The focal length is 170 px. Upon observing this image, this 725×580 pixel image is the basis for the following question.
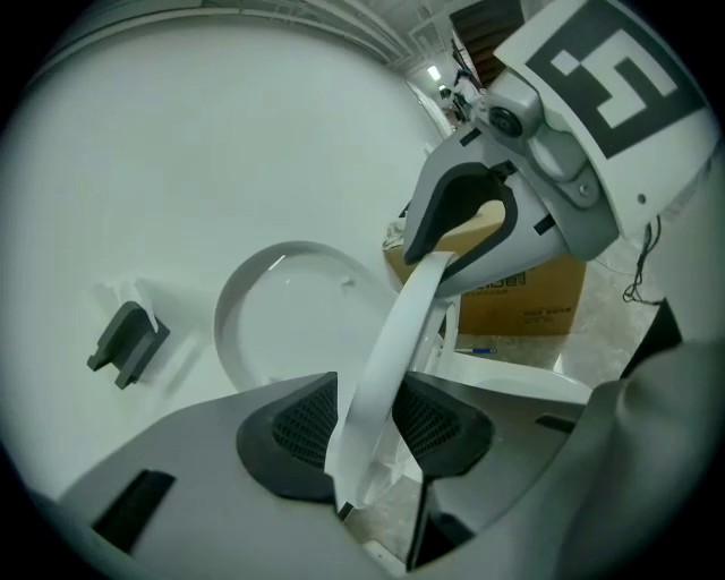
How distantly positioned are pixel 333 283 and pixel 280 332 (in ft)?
0.48

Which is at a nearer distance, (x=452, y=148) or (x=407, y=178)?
(x=452, y=148)

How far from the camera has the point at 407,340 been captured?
0.09 metres

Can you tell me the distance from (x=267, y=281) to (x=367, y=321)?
0.23 metres

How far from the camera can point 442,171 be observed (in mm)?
98

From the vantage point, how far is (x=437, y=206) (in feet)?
0.36

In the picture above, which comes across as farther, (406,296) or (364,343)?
(364,343)

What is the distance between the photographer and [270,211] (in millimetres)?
440

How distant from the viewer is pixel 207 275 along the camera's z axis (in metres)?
0.32

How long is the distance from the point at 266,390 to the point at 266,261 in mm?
283

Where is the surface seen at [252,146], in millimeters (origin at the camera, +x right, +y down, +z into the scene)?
(-354, -453, 393)

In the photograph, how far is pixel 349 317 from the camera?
1.233ft

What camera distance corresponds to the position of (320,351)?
1.066 ft

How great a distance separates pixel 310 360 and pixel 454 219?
32.2 cm

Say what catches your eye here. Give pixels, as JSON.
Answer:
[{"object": "thin curved white plastic band", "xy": [390, 339]}, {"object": "dark grey bracket", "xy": [124, 339]}]

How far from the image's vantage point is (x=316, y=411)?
0.07m

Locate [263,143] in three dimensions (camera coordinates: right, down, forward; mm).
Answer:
(-332, -483, 417)

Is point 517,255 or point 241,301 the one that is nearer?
point 517,255
